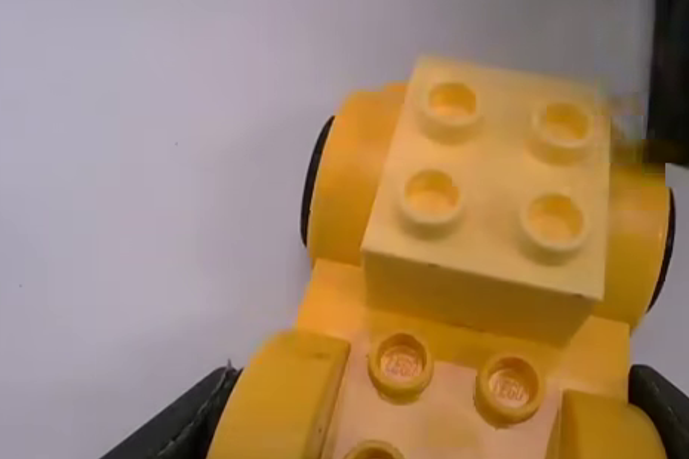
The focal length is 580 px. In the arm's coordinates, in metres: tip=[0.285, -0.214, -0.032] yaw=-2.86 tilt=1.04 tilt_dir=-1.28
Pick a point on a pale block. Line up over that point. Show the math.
Pale block: pixel (486, 187)
Spot straight below the gripper: (420, 402)
Error right in the picture ≈ 0.010 m
Error up in the picture ≈ 0.019 m
Picture right, in the arm's axes = (cos(yaw), sin(yaw)) = (cos(-2.86), sin(-2.86)) = (-0.961, -0.278)
Picture up, in the arm's axes = (-sin(yaw), cos(yaw)) = (0.278, -0.961)
Move = error right × picture right + error up × picture up = 0.010 × (-0.961, -0.278) + 0.019 × (0.278, -0.961) = (-0.004, -0.021) m
New position = tip + move = (0.285, -0.214) + (-0.004, -0.021) = (0.281, -0.235) m
Length of the move = √((-0.004)² + (-0.021)²) = 0.021 m
Lined up before moving (within 0.02 m)? 0.021 ≥ 0.02, so no
